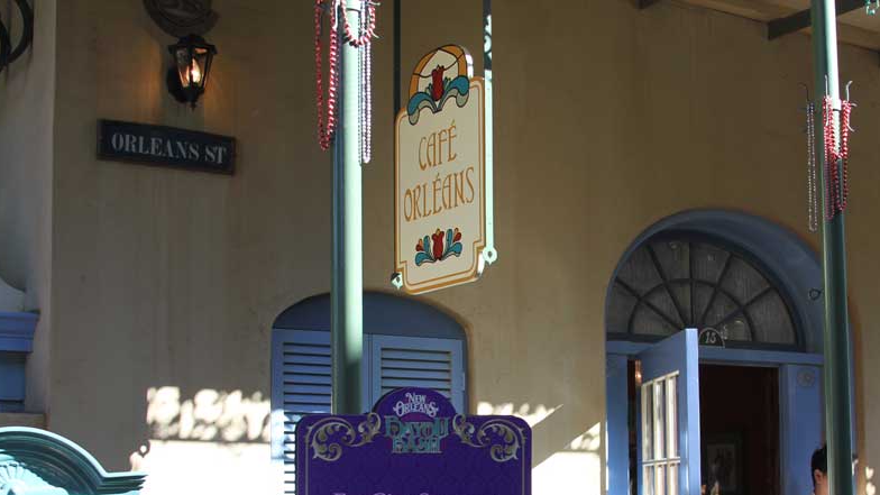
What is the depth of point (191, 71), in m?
5.660
